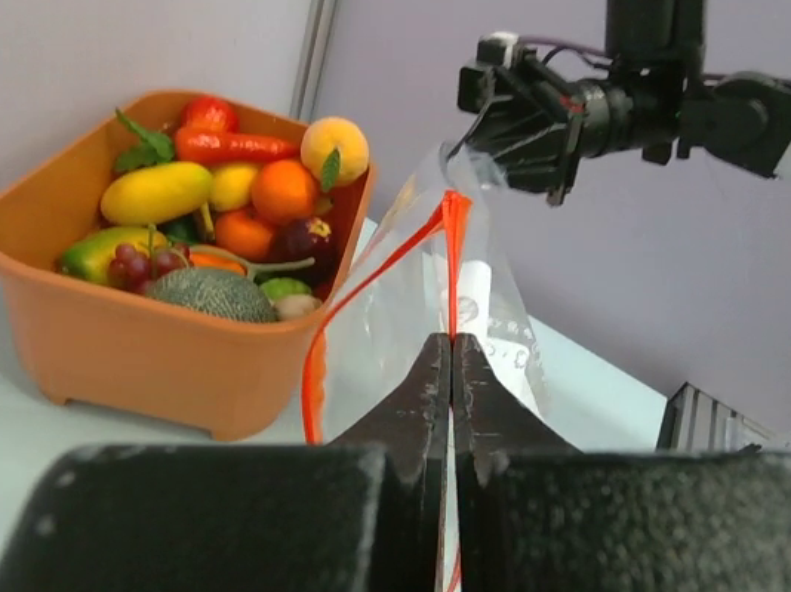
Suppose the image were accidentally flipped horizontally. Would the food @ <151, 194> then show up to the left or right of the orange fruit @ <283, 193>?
right
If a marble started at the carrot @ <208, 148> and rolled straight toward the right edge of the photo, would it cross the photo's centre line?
yes
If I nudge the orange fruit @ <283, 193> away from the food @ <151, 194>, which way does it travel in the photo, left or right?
right
